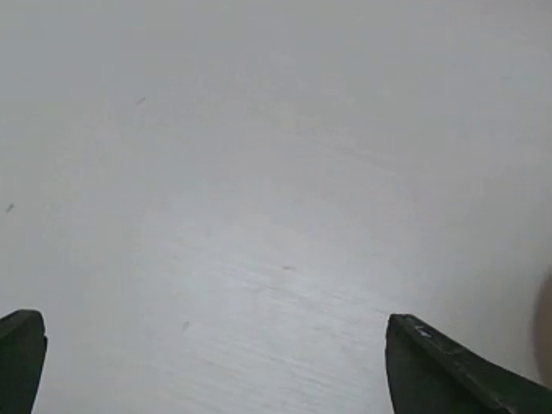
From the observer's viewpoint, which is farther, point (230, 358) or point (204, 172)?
point (204, 172)

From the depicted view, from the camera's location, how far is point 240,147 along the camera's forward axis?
419mm

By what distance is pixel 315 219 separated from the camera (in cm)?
40.8

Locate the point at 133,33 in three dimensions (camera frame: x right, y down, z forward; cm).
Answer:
(-10.1, -12.2, 43.8)

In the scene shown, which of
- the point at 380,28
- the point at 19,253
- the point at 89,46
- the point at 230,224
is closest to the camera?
the point at 19,253

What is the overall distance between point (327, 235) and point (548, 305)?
0.150 meters

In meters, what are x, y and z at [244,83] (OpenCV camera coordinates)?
(-0.023, -0.086, 0.438)

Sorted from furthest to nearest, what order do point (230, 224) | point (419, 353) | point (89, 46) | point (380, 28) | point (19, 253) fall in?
point (380, 28) > point (89, 46) > point (230, 224) > point (19, 253) > point (419, 353)

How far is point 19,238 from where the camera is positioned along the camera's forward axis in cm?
36.8

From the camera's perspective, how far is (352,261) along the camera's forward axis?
0.402 m

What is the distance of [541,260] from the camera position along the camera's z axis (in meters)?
0.427

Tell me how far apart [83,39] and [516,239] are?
0.329 metres

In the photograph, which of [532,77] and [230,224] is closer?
[230,224]

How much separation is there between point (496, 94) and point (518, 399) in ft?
1.370

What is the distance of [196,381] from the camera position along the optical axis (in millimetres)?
355

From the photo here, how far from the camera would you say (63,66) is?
0.418 metres

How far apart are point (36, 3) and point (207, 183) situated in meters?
0.180

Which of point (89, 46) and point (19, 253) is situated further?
point (89, 46)

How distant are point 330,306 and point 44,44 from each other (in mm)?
264

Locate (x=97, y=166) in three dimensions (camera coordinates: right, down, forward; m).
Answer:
(-0.116, -0.026, 0.395)

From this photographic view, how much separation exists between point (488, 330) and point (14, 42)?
371 mm

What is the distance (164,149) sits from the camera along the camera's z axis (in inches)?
16.08

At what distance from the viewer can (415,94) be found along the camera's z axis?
460 mm
